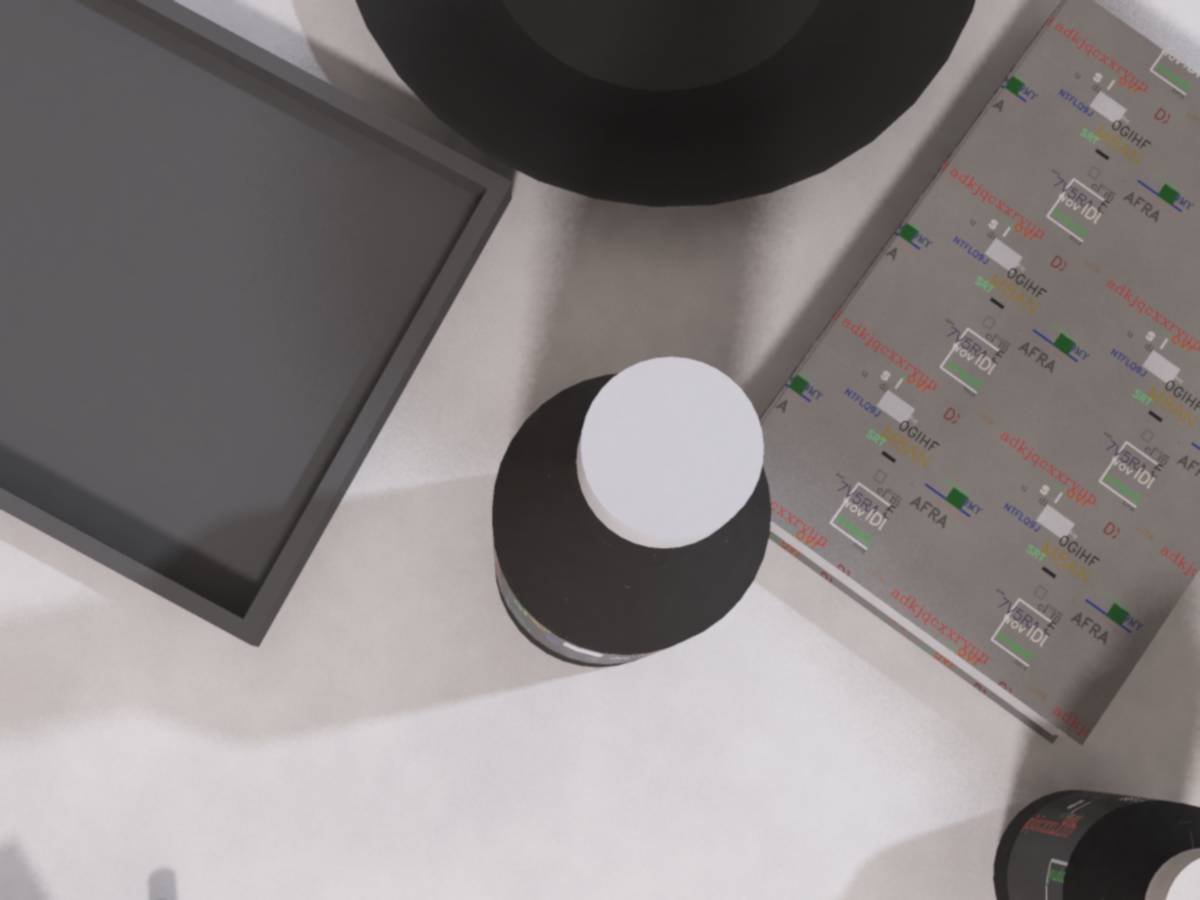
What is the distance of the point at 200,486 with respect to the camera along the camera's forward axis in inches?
20.43

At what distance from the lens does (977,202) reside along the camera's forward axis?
0.52 m

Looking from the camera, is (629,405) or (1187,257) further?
(1187,257)

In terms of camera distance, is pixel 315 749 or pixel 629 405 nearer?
pixel 629 405

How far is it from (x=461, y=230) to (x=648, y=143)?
0.06m

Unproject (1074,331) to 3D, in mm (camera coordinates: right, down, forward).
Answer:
(134, -34, 514)

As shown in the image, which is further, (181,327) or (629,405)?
(181,327)

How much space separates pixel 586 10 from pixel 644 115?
0.125 ft

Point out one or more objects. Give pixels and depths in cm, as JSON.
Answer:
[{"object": "bottle", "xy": [631, 512], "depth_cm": 29.5}]

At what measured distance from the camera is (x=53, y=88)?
0.53 m

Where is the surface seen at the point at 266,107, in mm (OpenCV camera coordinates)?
(-98, -101, 536)

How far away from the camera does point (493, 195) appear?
0.52 metres

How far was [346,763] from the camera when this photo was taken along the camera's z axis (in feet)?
1.68

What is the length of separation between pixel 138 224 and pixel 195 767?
0.16 meters

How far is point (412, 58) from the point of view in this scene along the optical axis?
1.707ft

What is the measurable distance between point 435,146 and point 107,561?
149mm

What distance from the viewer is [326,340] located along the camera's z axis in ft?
1.73

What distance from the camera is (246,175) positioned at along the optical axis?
1.748 feet
